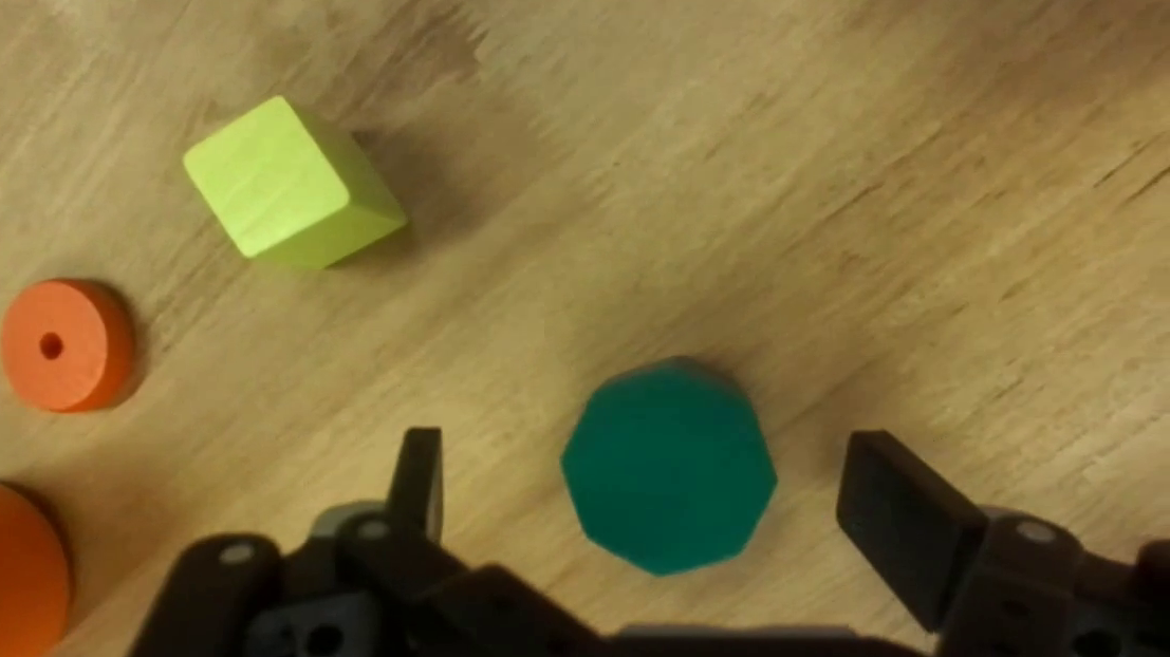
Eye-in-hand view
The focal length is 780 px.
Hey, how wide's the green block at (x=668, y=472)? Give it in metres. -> Maybe 0.037m.
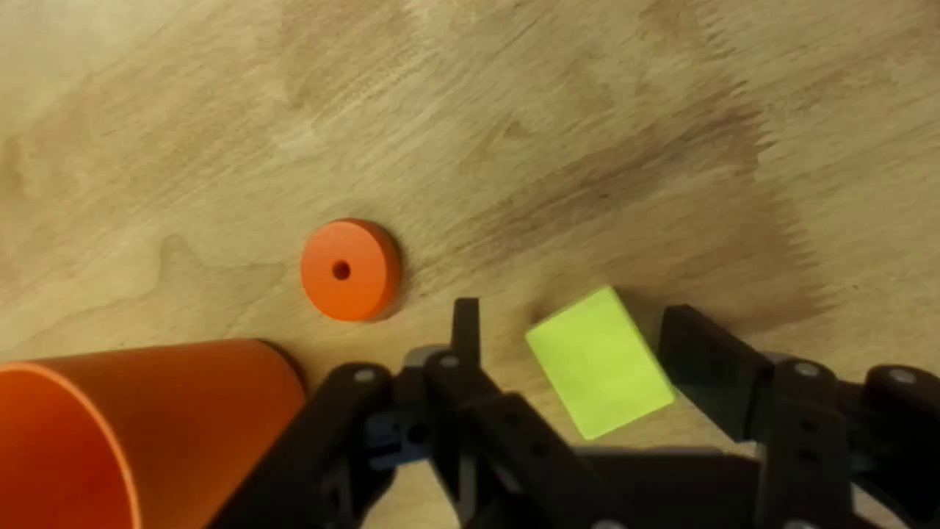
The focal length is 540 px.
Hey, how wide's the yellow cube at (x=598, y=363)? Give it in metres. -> Maybe 0.029m.
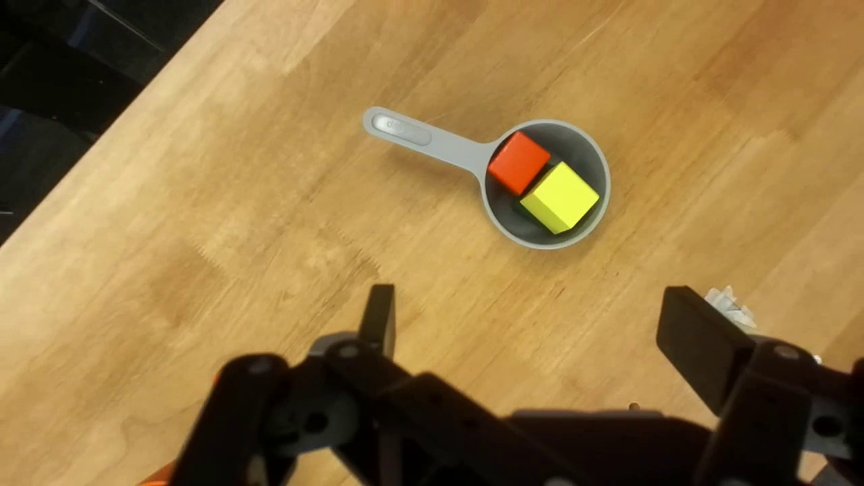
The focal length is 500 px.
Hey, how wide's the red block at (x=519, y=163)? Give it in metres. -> Maybe 0.030m.
